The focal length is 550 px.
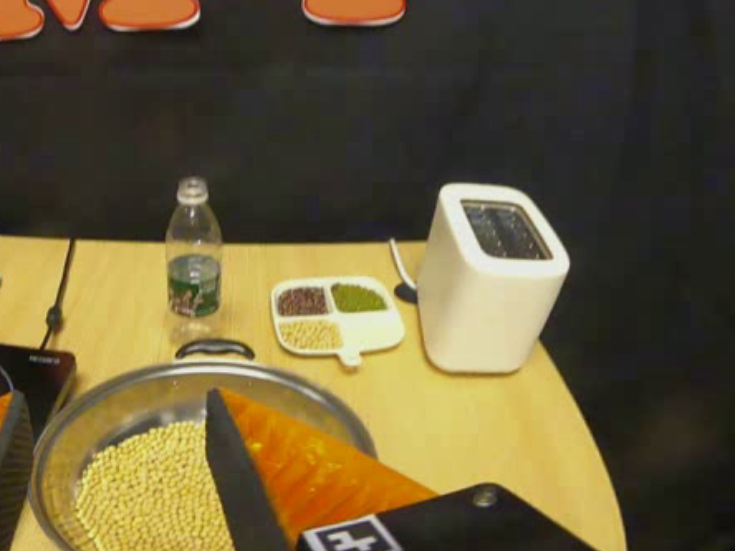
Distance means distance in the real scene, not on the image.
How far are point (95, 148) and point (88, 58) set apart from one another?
15.4 cm

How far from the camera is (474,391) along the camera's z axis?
0.594m

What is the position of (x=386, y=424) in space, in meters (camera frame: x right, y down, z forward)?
(0.032, 0.165, 0.538)

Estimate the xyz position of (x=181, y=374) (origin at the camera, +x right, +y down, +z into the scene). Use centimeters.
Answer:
(-15.5, 9.9, 45.0)

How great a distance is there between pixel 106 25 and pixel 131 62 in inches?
2.69

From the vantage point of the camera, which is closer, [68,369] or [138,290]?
[68,369]

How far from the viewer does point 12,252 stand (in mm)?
652

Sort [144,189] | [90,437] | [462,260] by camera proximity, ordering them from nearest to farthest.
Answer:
[90,437], [462,260], [144,189]

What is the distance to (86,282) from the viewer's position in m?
0.626

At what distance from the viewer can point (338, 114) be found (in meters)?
0.767

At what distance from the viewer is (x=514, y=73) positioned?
0.806 m

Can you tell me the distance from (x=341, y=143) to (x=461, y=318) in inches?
15.18

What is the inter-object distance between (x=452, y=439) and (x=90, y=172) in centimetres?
64.7

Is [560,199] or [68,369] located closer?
[68,369]

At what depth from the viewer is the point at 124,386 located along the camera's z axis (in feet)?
1.382

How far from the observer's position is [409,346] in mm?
632

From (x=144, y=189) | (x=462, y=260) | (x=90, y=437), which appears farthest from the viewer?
(x=144, y=189)

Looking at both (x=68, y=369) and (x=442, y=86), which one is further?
(x=442, y=86)

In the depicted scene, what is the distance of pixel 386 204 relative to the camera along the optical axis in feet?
2.890

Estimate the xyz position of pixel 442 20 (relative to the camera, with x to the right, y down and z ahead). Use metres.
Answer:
(0.146, -0.395, 0.724)

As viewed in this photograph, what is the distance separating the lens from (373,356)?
0.609 m

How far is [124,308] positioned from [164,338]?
0.077 meters

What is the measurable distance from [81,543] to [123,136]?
624 millimetres
